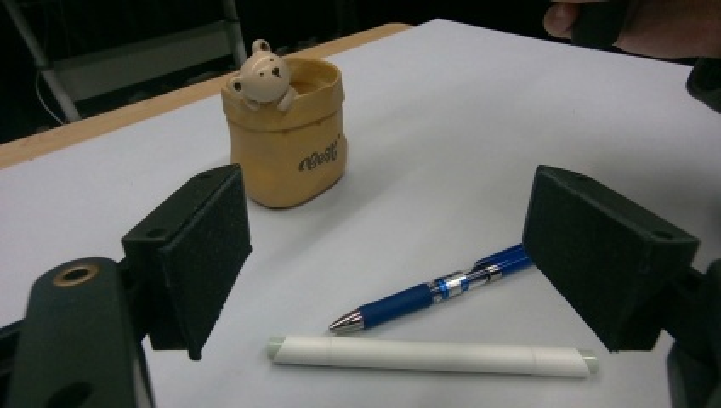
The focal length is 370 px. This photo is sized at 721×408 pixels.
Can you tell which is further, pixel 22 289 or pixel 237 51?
pixel 237 51

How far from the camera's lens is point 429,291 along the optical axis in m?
0.192

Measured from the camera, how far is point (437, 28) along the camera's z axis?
0.599 m

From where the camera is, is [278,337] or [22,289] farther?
[22,289]

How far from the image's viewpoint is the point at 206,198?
8.4 centimetres

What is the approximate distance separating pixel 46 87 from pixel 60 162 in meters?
1.447

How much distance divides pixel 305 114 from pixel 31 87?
5.537 ft

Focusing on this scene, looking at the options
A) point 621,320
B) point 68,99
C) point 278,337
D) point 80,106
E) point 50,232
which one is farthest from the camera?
point 80,106

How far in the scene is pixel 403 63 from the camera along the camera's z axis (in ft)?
1.567

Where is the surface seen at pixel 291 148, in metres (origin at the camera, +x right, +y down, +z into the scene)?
(-0.043, -0.035, 0.230)

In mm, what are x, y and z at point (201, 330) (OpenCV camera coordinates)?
(-34, 27, 80)

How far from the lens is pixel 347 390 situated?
0.163 m

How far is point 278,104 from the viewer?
0.209 meters

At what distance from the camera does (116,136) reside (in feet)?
1.121

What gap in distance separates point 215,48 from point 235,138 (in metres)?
1.745

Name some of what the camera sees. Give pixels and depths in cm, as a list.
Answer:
- blue pen (434, 294): 19.2 cm
- small tan holder (293, 141): 22.8 cm

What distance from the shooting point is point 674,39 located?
193mm

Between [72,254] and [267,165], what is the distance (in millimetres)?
134
